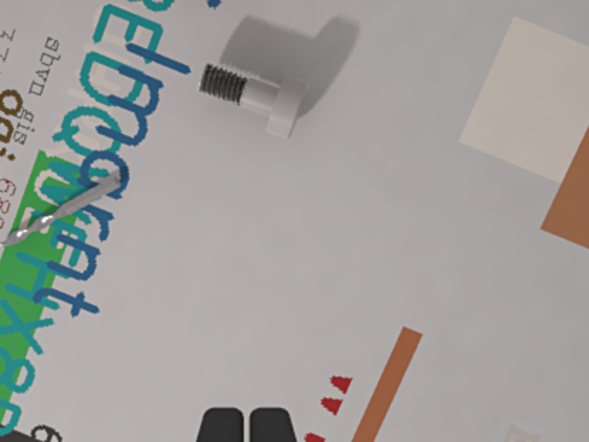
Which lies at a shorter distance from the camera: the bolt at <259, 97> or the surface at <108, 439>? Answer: bolt at <259, 97>
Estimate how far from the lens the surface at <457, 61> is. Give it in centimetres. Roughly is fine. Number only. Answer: 27
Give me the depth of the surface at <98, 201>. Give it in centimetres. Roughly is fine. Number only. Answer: 28
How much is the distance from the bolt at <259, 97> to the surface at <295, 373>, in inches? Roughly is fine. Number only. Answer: 5
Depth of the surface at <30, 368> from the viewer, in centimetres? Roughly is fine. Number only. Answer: 30
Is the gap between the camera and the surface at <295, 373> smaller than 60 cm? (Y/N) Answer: Y
